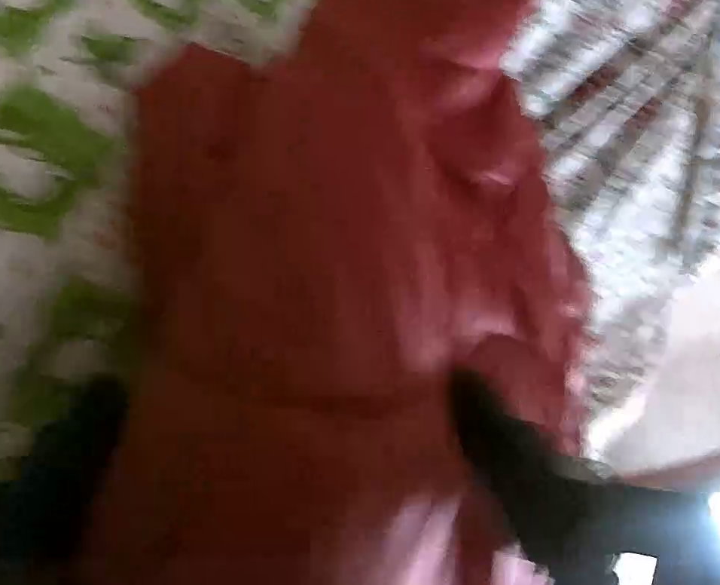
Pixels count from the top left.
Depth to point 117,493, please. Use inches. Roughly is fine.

3in.

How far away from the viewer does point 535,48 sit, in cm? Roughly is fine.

30cm.

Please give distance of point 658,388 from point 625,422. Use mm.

639mm.

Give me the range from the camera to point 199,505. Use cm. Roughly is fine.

8cm.

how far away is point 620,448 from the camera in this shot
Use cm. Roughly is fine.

176cm.

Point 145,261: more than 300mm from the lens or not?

No.

